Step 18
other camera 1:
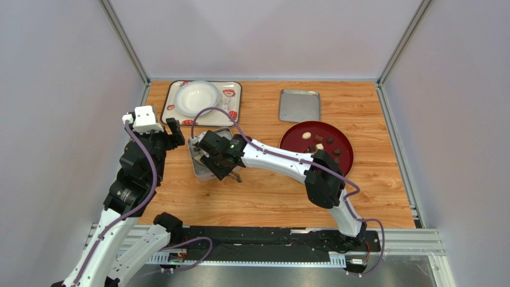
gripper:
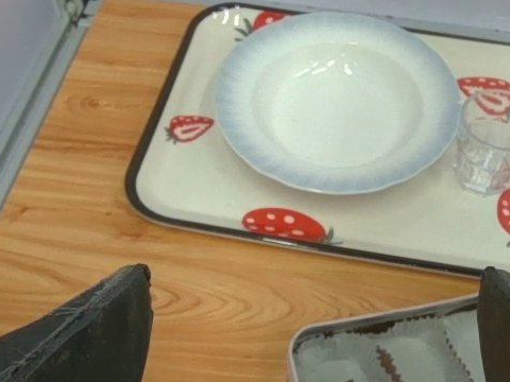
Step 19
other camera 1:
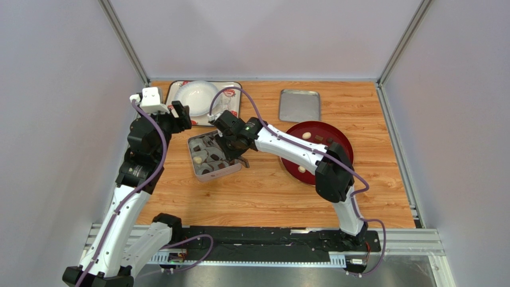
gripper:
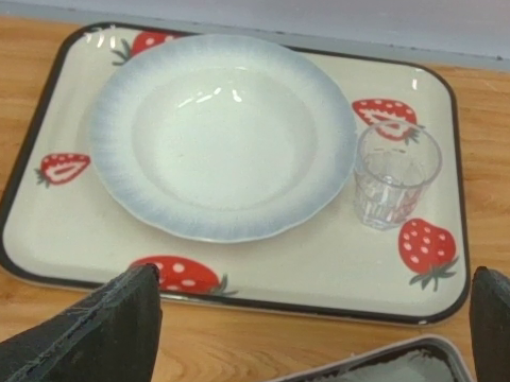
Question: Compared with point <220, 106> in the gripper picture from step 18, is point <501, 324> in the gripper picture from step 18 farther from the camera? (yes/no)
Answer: No

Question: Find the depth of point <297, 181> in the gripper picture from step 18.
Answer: 542 mm

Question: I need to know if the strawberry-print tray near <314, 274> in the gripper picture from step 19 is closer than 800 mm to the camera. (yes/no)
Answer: Yes

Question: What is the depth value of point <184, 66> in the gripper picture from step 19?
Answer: 594 mm

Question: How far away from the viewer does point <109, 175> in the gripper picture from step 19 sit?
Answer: 517 mm

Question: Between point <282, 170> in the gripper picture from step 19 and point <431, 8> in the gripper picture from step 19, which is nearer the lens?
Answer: Point <282, 170> in the gripper picture from step 19

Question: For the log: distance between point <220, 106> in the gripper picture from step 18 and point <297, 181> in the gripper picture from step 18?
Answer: 97 mm

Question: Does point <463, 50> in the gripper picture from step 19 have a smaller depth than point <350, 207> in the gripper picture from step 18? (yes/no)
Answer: No

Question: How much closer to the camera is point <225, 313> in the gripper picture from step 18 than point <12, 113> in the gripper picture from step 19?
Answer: 87 mm

